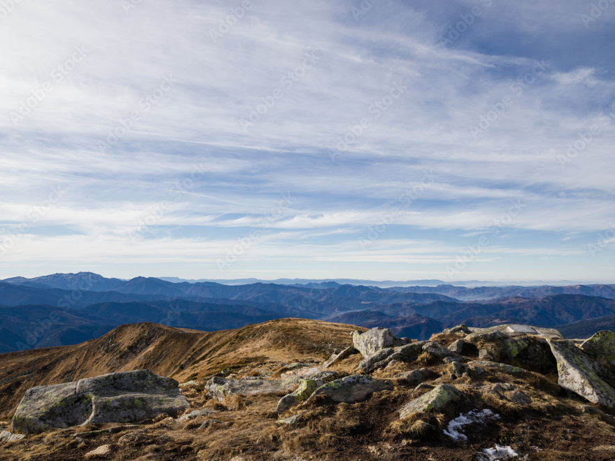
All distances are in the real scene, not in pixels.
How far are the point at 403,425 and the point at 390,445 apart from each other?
1.13 meters

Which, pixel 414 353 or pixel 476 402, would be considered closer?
pixel 476 402

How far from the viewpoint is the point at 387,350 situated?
915 inches

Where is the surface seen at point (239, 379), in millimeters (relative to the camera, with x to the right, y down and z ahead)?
(-5778, 12934, 28701)

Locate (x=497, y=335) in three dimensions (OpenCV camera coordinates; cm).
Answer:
(1413, 790, 2397)

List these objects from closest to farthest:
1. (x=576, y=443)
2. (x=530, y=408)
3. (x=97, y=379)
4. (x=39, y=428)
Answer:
(x=576, y=443)
(x=530, y=408)
(x=39, y=428)
(x=97, y=379)

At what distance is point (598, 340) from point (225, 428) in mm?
25044

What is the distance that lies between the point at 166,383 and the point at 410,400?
1853 cm

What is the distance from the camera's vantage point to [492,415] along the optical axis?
572 inches

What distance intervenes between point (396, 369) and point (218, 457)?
11.8 metres

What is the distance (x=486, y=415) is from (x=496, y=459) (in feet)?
9.61

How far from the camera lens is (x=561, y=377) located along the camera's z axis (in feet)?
61.0

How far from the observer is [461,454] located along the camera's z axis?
1194 centimetres

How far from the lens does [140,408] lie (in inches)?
805

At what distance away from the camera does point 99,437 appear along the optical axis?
15704mm

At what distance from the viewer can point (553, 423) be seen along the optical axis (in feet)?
46.4

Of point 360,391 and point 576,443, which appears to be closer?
point 576,443

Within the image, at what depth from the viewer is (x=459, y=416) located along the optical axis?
14.2 metres

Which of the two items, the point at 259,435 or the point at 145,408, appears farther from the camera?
the point at 145,408

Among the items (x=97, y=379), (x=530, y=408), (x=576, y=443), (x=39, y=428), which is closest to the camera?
(x=576, y=443)

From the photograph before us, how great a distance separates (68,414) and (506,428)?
912 inches

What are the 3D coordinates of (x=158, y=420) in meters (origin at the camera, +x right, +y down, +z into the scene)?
(-8.50, 11.02, 19.32)

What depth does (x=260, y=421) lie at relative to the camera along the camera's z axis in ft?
53.9
